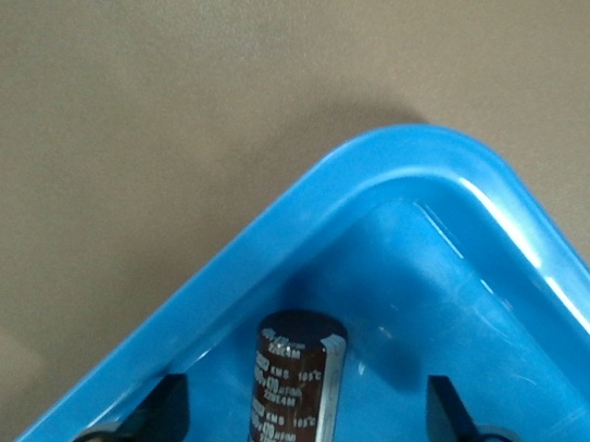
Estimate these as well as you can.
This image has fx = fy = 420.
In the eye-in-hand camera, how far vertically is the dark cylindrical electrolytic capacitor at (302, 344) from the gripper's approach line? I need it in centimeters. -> Just 3.4cm up.
